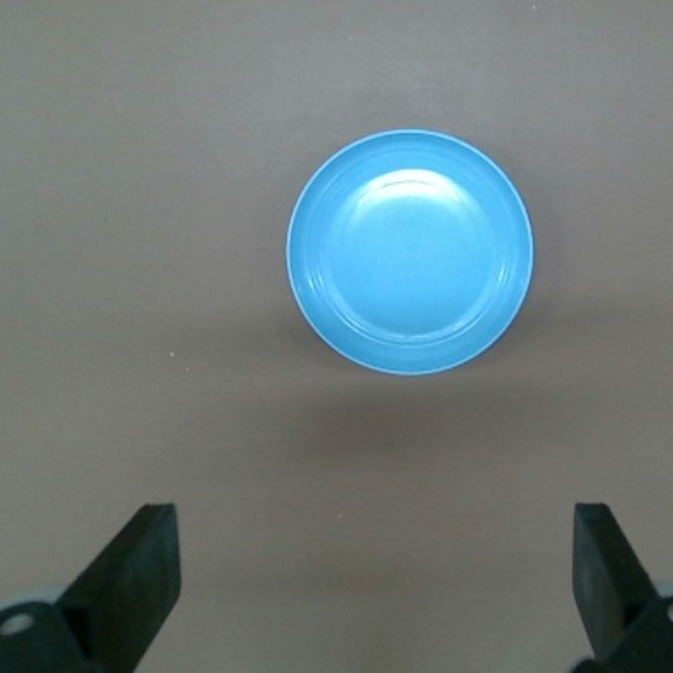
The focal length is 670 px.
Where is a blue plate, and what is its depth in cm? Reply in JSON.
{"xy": [409, 230], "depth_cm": 55.2}
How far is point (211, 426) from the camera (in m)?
0.58
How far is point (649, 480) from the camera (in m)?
0.59
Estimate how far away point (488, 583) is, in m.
0.60
